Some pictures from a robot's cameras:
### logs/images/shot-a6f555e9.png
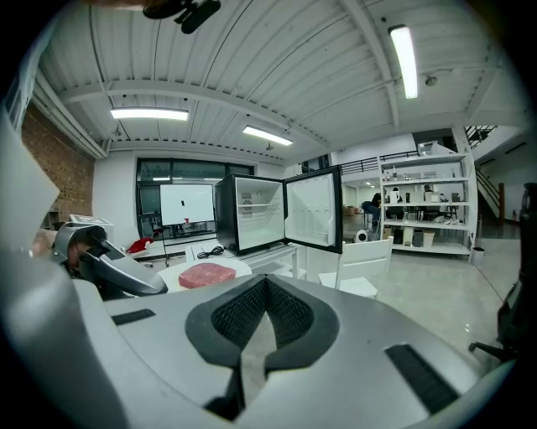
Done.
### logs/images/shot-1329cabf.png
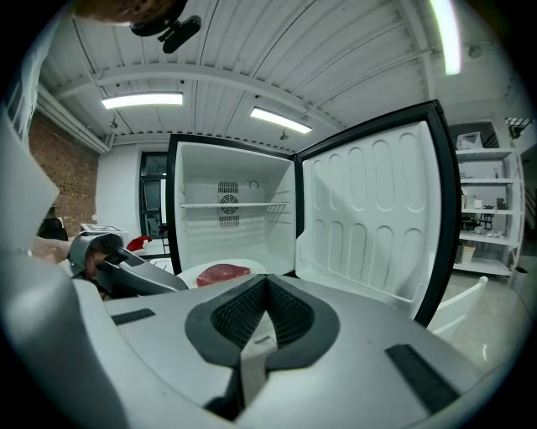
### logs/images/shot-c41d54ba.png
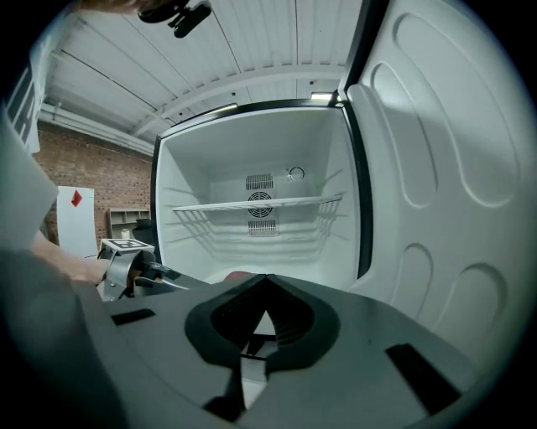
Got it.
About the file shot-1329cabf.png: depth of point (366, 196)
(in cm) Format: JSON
{"result_cm": 24.0}
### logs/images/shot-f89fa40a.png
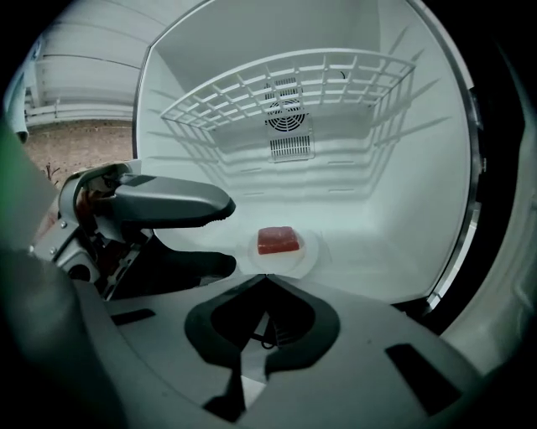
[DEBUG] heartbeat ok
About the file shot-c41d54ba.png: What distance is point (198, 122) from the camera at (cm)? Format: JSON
{"result_cm": 20.2}
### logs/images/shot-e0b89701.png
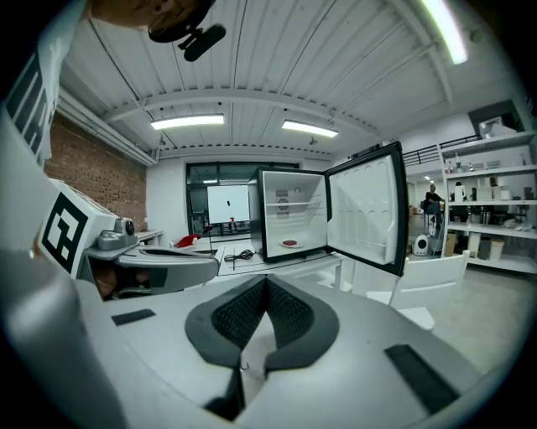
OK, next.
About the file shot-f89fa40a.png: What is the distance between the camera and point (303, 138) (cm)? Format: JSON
{"result_cm": 24.8}
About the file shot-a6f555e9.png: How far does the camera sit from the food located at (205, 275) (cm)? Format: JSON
{"result_cm": 16.0}
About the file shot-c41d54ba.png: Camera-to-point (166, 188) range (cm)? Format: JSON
{"result_cm": 23.7}
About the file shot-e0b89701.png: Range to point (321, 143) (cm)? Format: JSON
{"result_cm": 333.6}
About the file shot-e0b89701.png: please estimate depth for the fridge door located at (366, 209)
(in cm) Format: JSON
{"result_cm": 45.0}
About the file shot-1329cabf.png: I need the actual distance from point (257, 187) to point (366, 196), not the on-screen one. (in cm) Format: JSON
{"result_cm": 46.6}
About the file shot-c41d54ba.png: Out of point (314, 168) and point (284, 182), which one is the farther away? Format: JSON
{"result": "point (284, 182)"}
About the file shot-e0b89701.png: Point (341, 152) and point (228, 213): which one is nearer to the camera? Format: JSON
{"result": "point (228, 213)"}
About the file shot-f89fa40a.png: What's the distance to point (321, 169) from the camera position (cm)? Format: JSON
{"result_cm": 25.7}
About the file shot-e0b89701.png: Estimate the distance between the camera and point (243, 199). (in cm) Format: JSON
{"result_cm": 311.7}
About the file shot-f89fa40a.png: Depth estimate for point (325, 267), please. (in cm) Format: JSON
{"result_cm": 15.8}
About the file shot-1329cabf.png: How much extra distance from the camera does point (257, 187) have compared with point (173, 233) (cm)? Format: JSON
{"result_cm": 34.6}
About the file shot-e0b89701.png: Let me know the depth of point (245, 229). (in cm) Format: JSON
{"result_cm": 364.0}
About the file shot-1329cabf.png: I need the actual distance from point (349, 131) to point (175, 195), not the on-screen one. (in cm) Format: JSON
{"result_cm": 44.6}
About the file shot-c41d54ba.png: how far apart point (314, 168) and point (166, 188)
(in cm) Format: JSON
{"result_cm": 38.2}
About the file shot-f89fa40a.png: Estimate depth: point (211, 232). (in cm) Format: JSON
{"result_cm": 26.5}
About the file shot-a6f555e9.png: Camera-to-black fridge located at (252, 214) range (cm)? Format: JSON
{"result_cm": 102.0}
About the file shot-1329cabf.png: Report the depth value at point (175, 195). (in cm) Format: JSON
{"result_cm": 26.4}
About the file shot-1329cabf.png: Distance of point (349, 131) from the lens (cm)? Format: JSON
{"result_cm": 24.6}
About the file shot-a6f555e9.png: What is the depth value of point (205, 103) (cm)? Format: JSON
{"result_cm": 165.4}
